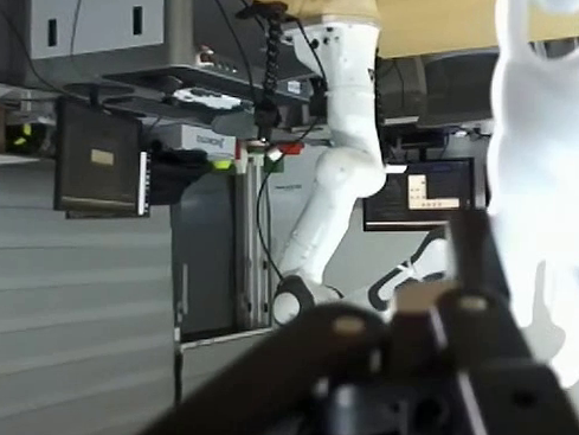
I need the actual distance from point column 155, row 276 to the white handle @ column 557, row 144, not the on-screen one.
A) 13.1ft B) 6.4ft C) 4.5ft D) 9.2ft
A
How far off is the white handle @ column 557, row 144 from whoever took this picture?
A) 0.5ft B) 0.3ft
A
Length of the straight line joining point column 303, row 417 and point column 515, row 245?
0.2ft
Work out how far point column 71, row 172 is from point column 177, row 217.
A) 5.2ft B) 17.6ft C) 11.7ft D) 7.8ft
A
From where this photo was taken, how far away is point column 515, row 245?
0.5ft
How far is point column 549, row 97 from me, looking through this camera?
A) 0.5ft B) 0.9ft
A
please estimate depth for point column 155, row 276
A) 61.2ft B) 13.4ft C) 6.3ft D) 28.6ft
B
